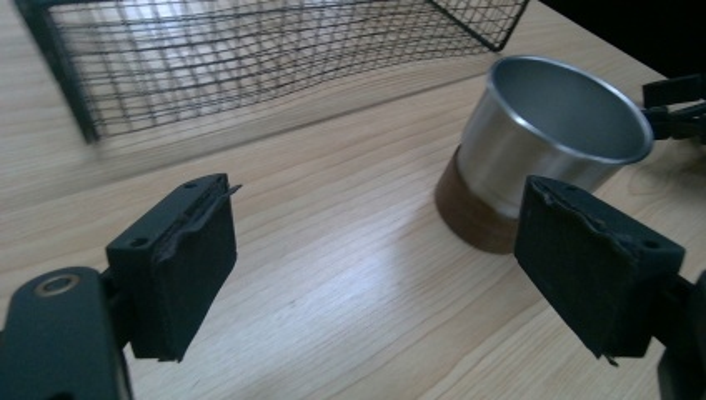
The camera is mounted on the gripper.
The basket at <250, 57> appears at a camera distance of 28.8cm.
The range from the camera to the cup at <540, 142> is 14.7cm.
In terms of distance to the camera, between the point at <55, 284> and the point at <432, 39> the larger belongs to the point at <432, 39>.
